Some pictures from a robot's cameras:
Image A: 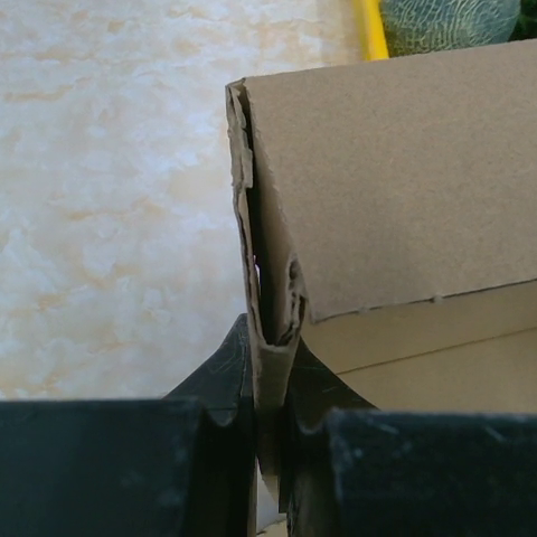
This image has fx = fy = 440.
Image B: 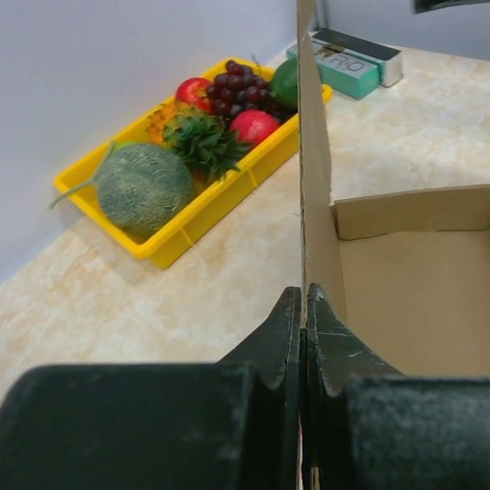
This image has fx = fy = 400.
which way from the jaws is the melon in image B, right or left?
Left.
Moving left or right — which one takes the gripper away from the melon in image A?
Left.
